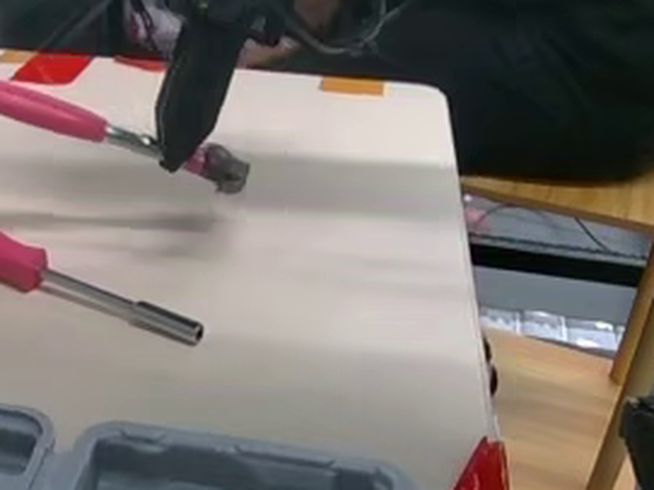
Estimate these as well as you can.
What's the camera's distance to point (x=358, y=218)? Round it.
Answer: 0.52 m
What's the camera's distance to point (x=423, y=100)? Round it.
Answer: 0.68 m
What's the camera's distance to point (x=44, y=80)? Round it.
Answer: 0.65 m
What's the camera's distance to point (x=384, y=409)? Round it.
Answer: 0.39 m
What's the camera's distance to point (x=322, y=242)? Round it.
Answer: 0.50 m
